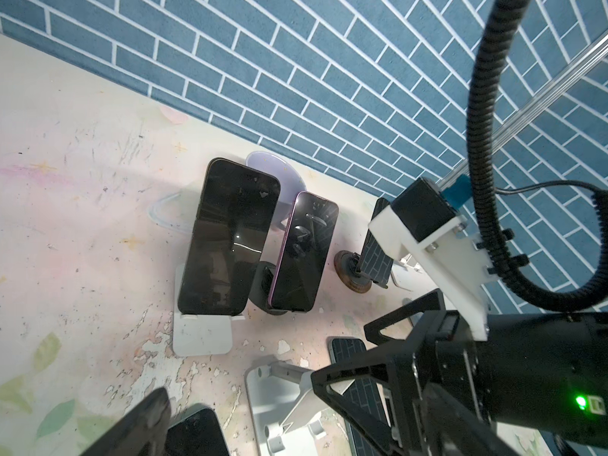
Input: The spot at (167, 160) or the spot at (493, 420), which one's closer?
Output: The spot at (493, 420).
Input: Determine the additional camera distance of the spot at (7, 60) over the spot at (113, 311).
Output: 125 millimetres.
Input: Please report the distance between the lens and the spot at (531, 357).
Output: 112 millimetres.
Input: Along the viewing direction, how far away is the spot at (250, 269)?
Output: 268 millimetres.
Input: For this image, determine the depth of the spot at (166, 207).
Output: 373 millimetres.
